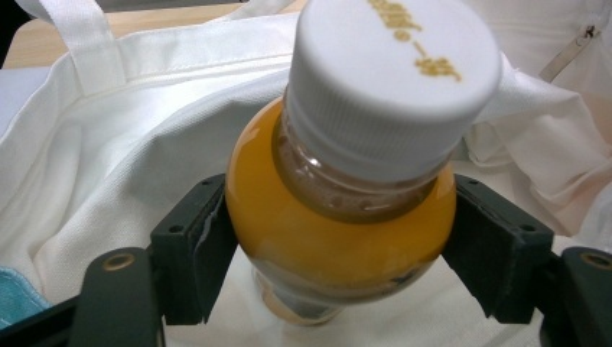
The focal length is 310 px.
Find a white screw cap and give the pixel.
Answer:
[393, 71]

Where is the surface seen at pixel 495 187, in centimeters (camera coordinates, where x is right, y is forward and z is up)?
(13.0, 21.4, -0.9)

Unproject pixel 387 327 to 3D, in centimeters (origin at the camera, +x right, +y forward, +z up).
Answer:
(4.3, 16.6, -8.2)

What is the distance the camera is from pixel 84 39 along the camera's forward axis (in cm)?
15.7

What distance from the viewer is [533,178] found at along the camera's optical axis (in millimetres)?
185

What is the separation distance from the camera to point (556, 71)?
0.591ft

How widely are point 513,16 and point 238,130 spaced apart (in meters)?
0.186

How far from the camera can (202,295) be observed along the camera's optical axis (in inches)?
2.84

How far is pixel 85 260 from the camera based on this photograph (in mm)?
126

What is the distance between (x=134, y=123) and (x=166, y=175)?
6.9 centimetres

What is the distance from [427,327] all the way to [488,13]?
0.201 m

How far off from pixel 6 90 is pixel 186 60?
166mm

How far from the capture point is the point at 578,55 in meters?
0.169

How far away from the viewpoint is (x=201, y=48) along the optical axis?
19.9 centimetres

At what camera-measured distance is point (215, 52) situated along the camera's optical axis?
0.664ft

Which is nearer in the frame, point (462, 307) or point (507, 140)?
point (462, 307)

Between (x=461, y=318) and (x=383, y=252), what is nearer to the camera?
(x=383, y=252)

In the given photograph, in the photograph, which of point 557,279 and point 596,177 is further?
point 596,177
